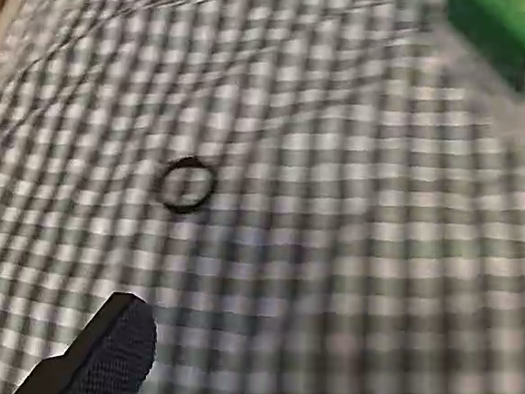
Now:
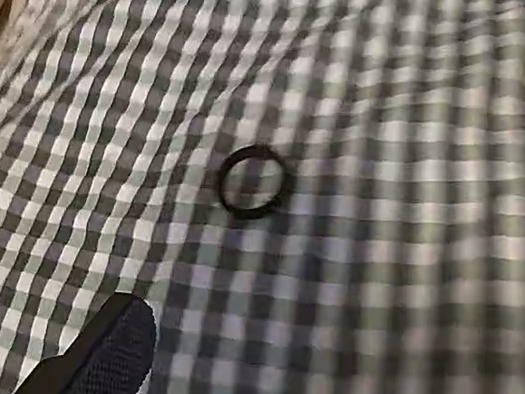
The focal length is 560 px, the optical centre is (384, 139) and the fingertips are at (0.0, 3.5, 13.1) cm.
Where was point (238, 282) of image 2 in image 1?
[174, 264]
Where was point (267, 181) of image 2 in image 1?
[197, 185]
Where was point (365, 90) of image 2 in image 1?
[279, 109]
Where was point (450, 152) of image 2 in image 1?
[343, 157]
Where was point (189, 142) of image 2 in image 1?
[137, 155]
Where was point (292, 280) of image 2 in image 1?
[216, 260]
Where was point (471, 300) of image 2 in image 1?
[356, 273]
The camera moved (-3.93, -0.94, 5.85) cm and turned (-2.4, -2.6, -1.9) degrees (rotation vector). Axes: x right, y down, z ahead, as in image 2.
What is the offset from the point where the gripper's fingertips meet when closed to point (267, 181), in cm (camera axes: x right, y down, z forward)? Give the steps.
Match in image 1: (197, 185)
Lens distortion: too large to triangulate
Depth by eye ≈ 25.5 cm
Right of the camera = (x − centre x) × depth ÷ focal length = (267 − 384) × 25.5 ÷ 560 = -5.3 cm
Down from the camera = (y − centre y) × depth ÷ focal length = (181 − 139) × 25.5 ÷ 560 = 1.9 cm
From the fingertips = (right, down, depth) − fingertips = (-5.3, 1.9, 25.5) − (0.0, 3.5, 13.1) = (-5.3, -1.6, 12.4) cm
Between the fingers? no
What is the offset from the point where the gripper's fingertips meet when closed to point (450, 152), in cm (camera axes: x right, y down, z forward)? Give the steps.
Match in image 1: (343, 157)
Lens distortion: small
Without the rotation = (343, 157) rotated by (2.4, 2.6, 1.9) degrees = (368, 133)
Disparity in x = 368 − 450 = -82 px
Pixels from centre = 368 − 384 = -16 px
Depth = (focal length × move right − pixels from centre × move ahead) ÷ disparity = (560 × (-3.93) − (-16) × 5.85) ÷ (-82) = (-2200.8 − (-93.6)) ÷ (-82) = -2107.2 ÷ (-82) = 25.7 cm
Right of the camera = (x − centre x) × depth ÷ focal length = (450 − 384) × 25.7 ÷ 560 = 3.0 cm
Down from the camera = (y − centre y) × depth ÷ focal length = (152 − 139) × 25.7 ÷ 560 = 0.6 cm
From the fingertips = (right, down, depth) − fingertips = (3.0, 0.6, 25.7) − (0.0, 3.5, 13.1) = (3.0, -2.9, 12.6) cm
Between the fingers? no
